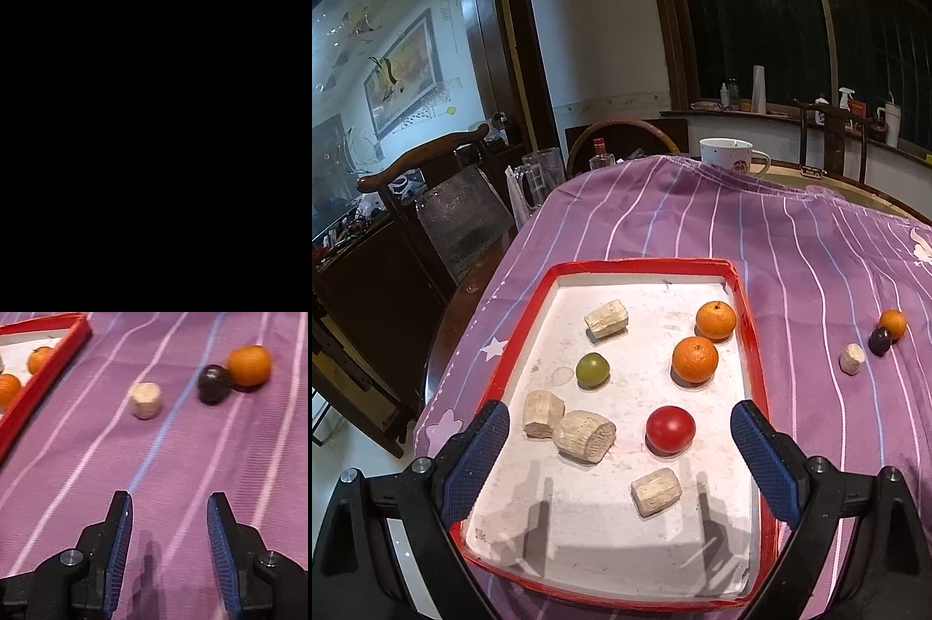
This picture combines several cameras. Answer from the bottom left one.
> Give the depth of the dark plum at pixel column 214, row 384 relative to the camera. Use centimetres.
The dark plum at pixel column 214, row 384 sits about 21.3 centimetres away.
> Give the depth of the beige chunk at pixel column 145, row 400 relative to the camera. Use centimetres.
The beige chunk at pixel column 145, row 400 sits about 21.7 centimetres away.
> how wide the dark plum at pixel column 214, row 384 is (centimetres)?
About 2.7 centimetres.
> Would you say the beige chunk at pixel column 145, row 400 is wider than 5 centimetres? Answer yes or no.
no
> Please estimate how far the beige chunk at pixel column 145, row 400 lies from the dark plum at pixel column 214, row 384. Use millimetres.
My estimate is 50 millimetres.
